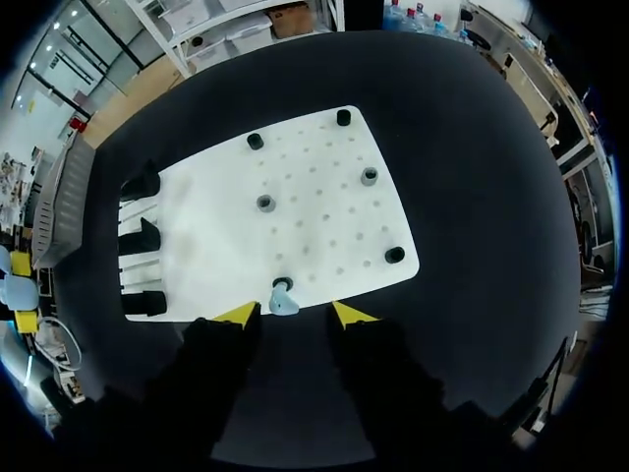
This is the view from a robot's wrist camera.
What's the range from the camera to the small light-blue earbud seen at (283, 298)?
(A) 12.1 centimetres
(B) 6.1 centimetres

(A) 12.1 centimetres

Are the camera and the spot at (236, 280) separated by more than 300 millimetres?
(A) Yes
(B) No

(B) No

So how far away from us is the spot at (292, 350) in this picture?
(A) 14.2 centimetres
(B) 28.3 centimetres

(A) 14.2 centimetres

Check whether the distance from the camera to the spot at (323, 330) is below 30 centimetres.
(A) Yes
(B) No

(A) Yes

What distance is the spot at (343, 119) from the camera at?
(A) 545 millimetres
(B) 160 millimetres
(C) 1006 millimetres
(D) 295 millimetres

(B) 160 millimetres

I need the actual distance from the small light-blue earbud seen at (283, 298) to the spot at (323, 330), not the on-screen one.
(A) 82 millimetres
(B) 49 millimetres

(B) 49 millimetres

